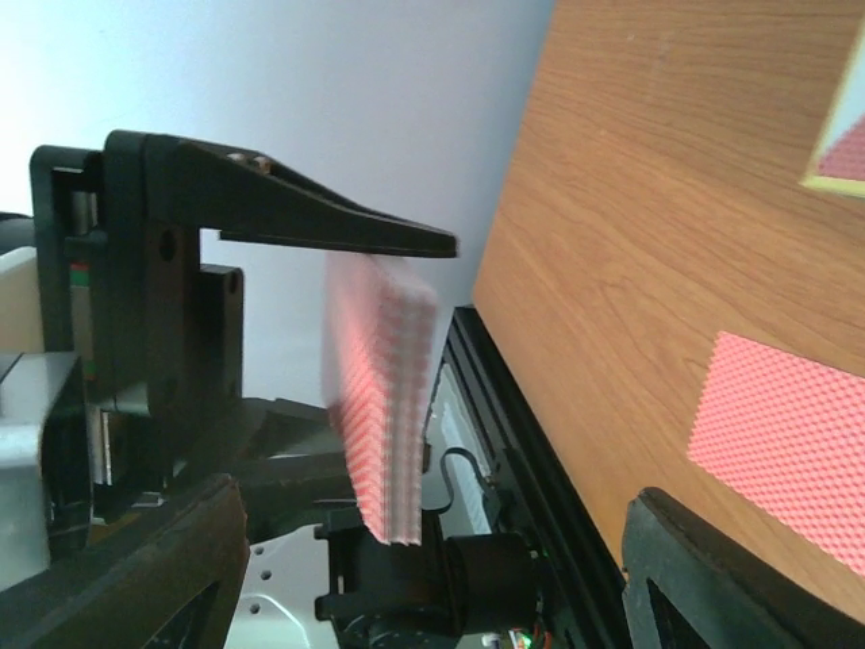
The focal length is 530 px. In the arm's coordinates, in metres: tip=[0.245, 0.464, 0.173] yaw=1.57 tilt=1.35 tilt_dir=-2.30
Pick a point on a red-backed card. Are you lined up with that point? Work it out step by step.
Red-backed card: at (779, 426)
Spot straight below the gripper: (439, 511)
Offset right in the image: about -0.067 m (measured parallel to the ground, though from here the point appears right of the landing spot)
Offset up in the image: about 0.023 m
Image right, in the arm's axes = (cos(yaw), sin(yaw)) = (cos(1.57), sin(1.57)) = (0.001, 1.000)
Image up, in the arm's axes = (-sin(yaw), cos(yaw)) = (-1.000, 0.001)
Move = offset right * image right + offset up * image up = -0.067 * (0.001, 1.000) + 0.023 * (-1.000, 0.001) = (-0.023, -0.067) m
Goal = tip + move = (0.245, 0.464) + (-0.023, -0.067) = (0.222, 0.397) m
Distance to move = sqrt((-0.023)^2 + (-0.067)^2) = 0.071 m
Lined up (within 0.02 m)? 0.071 >= 0.02, so no
